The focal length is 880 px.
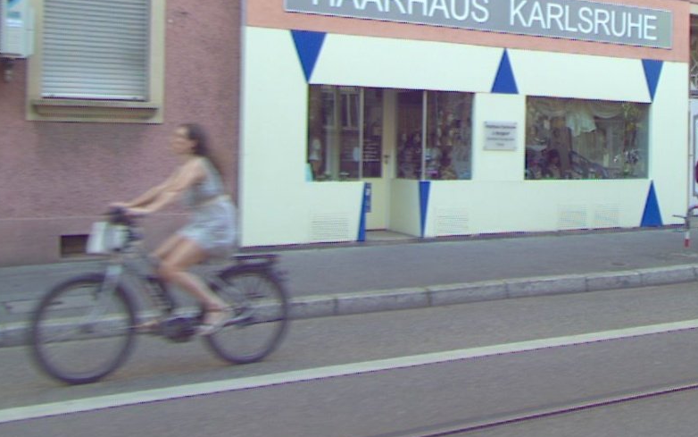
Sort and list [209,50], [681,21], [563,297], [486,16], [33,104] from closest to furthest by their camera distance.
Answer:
[563,297]
[33,104]
[209,50]
[486,16]
[681,21]

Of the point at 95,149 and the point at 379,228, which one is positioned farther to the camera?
the point at 379,228

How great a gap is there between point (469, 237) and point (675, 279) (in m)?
3.04

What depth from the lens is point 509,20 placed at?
41.9 feet

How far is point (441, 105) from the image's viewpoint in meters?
32.3

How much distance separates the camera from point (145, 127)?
10.7m

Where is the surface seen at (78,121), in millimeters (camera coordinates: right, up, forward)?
(-3095, 1086, 10350)

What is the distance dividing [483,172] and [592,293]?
3886 mm

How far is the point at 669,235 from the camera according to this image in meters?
12.9

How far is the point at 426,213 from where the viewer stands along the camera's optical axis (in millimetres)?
12416

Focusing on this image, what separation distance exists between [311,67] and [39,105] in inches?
131

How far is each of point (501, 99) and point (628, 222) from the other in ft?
10.6

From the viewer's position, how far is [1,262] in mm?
10006

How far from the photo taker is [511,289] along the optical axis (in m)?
9.60

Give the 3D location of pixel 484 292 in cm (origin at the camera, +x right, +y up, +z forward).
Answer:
(145, -75, 935)

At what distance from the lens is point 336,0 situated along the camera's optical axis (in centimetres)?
1148

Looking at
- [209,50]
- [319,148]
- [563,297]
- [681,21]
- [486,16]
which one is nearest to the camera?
[563,297]

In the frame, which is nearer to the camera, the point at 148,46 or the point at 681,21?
the point at 148,46

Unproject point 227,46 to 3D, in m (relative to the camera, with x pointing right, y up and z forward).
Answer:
(-1.51, 2.08, 11.04)

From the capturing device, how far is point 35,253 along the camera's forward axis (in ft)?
33.6

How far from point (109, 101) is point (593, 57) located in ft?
24.5

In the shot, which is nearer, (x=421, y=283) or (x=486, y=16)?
(x=421, y=283)

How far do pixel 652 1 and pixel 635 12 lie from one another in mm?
450
